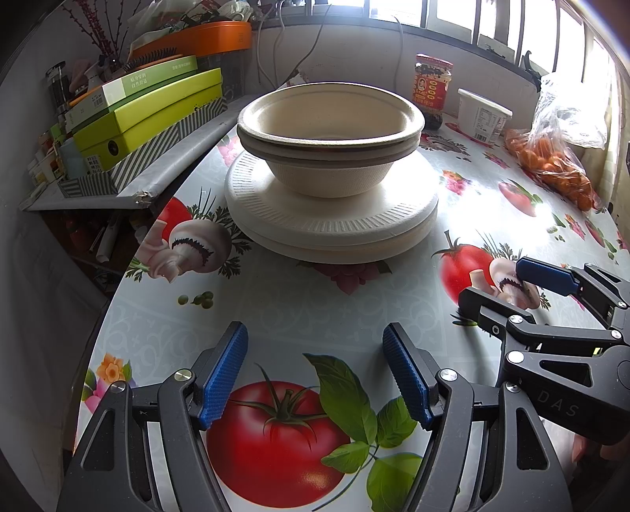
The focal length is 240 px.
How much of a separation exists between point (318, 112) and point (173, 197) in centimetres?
14.8

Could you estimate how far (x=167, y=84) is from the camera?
0.245 m

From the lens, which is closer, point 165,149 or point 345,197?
point 345,197

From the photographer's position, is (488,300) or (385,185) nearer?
(488,300)

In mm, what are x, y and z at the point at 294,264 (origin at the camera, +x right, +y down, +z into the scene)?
(-12, 0, 155)

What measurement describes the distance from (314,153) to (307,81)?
1.589 feet

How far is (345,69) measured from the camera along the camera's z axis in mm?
447

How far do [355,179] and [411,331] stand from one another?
3.83 inches

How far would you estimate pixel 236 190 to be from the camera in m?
0.173

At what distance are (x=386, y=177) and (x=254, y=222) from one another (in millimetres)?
121

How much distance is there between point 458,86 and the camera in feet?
1.323

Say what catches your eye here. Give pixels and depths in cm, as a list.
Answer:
- vegetable-print table (276, 299): 14.0 cm
- stacked plates (331, 221): 15.3 cm

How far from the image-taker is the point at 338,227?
145 mm

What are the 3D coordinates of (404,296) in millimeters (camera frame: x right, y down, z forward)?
(56, 19, 140)

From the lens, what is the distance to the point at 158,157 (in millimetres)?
285

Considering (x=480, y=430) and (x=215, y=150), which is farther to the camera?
(x=215, y=150)

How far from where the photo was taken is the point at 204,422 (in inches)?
2.28

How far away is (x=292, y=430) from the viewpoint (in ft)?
0.309
